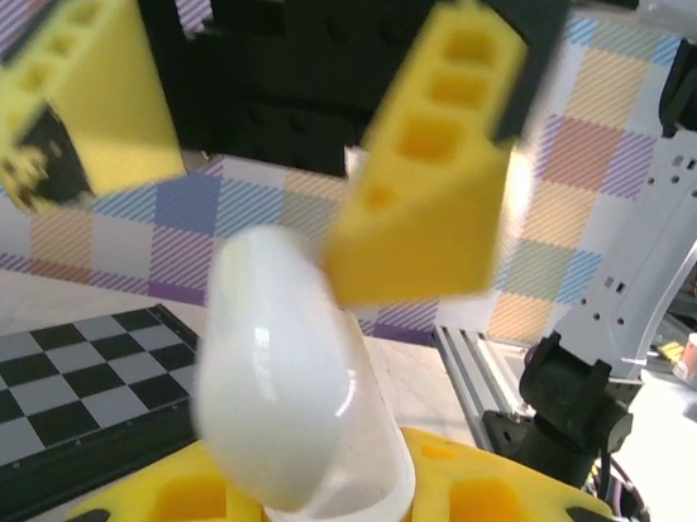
Could you work out the distance between the spot at (557, 370) and the white charging case @ (301, 432), in mm? Digits only.
427

Could you work out the distance between the spot at (438, 372) and the spot at (462, 161), in mm? Digits only.
594

Could you work out the distance between the spot at (68, 464) and the spot at (394, 497), in mm? Digits only.
369

Could you work out the distance between the spot at (511, 76) and the spot at (380, 350), in mm? Digits only.
597

Need to know the nearer one: the spot at (462, 161) or the white charging case @ (301, 432).
white charging case @ (301, 432)

The spot at (557, 370) — depth, in mm? Digits only.
429

I'd like to know which is nearer the camera: the spot at (394, 497) or the spot at (68, 464).
spot at (394, 497)

